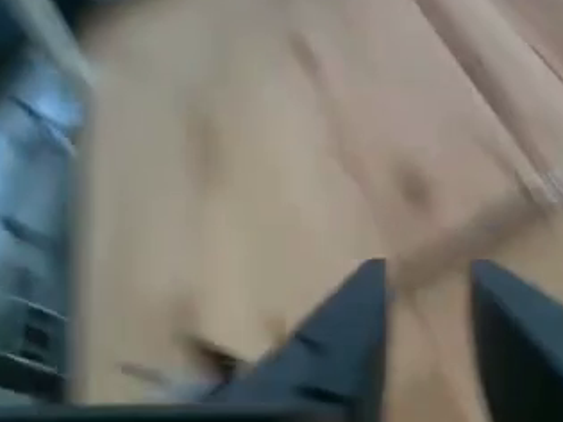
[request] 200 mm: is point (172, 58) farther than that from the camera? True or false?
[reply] true
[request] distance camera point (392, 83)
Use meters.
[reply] 0.406 m
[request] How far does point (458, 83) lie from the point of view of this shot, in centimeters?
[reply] 37.4 cm
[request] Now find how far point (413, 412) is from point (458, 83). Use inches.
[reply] 8.4 in
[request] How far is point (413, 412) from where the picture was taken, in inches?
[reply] 11.0 in
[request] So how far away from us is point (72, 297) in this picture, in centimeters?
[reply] 45.7 cm
